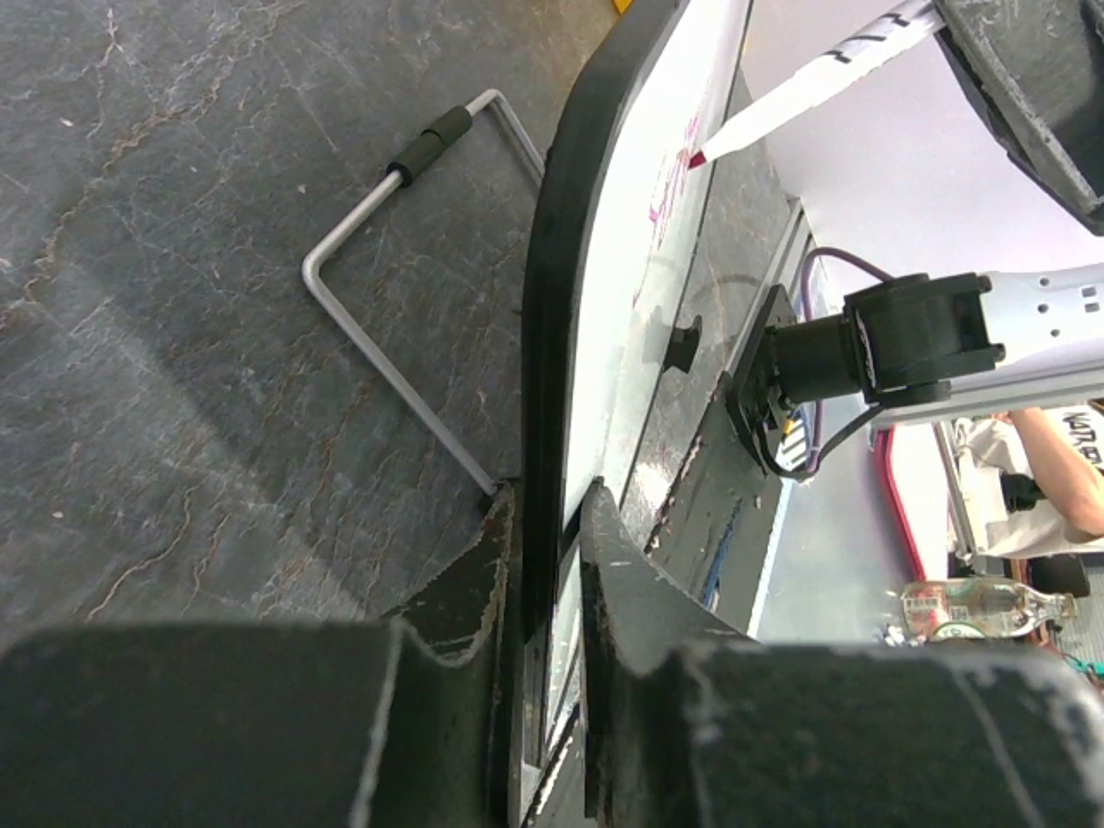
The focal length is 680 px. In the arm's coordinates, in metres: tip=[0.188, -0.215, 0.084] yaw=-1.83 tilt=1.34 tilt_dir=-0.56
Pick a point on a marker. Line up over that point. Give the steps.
Marker: pixel (818, 85)
Going straight down, the gripper lands at: (332, 540)
Gap right in the image ≈ 0.032 m
Gap up in the image ≈ 0.104 m
Image right, in the arm's axes = (cos(yaw), sin(yaw)) = (cos(-1.83), sin(-1.83)) = (-0.256, -0.967)
Image up, in the arm's axes = (-sin(yaw), cos(yaw)) = (0.967, -0.256)
Move = gap right * image right + gap up * image up = 0.032 * (-0.256, -0.967) + 0.104 * (0.967, -0.256) = (0.092, -0.058) m
Goal = tip + move = (0.188, -0.215) + (0.092, -0.058) = (0.280, -0.273) m
Distance to move = sqrt(0.092^2 + (-0.058)^2) = 0.109 m
Lined up before moving (within 0.02 m)? 0.109 >= 0.02, so no
